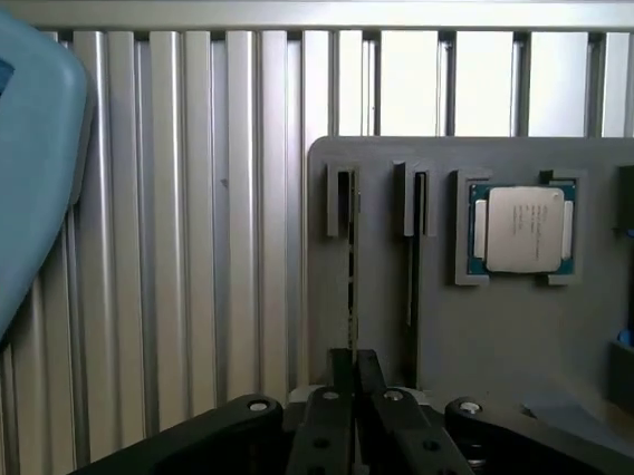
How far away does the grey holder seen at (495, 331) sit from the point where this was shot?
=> 23.2 cm.
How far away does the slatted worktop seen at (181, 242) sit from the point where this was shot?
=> 23.7 cm.
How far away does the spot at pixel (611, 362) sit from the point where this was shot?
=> 23.2 cm.
